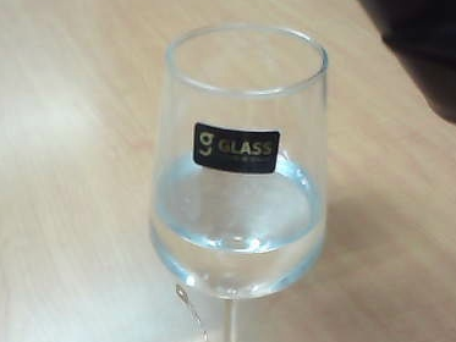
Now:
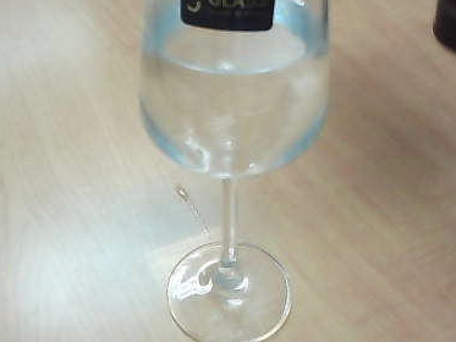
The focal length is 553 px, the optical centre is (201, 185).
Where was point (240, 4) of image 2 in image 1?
[247, 151]
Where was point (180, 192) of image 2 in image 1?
[179, 292]
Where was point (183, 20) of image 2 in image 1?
[196, 161]
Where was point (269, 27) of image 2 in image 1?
[272, 171]
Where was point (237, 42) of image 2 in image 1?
[243, 181]
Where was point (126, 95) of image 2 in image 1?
[130, 194]
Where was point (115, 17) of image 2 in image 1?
[121, 117]
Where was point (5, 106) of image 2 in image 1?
[12, 202]
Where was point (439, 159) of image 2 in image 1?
[432, 266]
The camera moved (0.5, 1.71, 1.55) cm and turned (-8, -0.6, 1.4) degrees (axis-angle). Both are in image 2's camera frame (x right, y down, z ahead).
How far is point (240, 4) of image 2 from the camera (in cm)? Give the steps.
Match in image 1: (247, 151)
Lens distortion: small
Corrected for the turn = (247, 151) rotated by (8, 0.6, -1.4) degrees = (252, 71)
Parallax in y = 71 - 4 = 67 px
Pixels from centre = 71 - 185 = -114 px
Depth = (focal length · move down - pixels from centre · move ahead) / parallax = (553 · 1.71 - (-114) · 1.55) / 67 = (945.63 - (-176.7)) / 67 = 1122.33 / 67 = 16.8 cm
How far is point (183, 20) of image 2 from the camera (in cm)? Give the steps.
Match in image 1: (196, 161)
Lens distortion: small
Corrected for the turn = (196, 161) rotated by (8, 0.6, -1.4) degrees = (200, 83)
Parallax in y = 83 - 20 = 63 px
Pixels from centre = 83 - 185 = -102 px
Depth = (focal length · move down - pixels from centre · move ahead) / parallax = (553 · 1.71 - (-102) · 1.55) / 63 = (945.63 - (-158.1)) / 63 = 1103.73 / 63 = 17.5 cm
